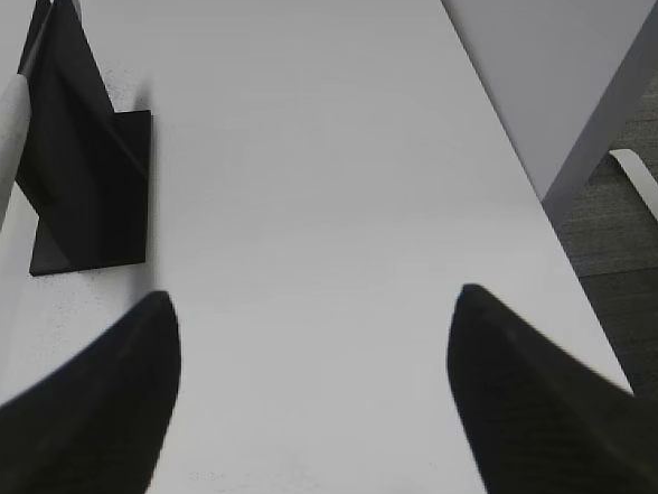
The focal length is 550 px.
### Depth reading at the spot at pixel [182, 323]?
37.6 cm

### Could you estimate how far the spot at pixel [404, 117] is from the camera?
48.6 cm

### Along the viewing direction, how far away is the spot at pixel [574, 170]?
40.5 cm

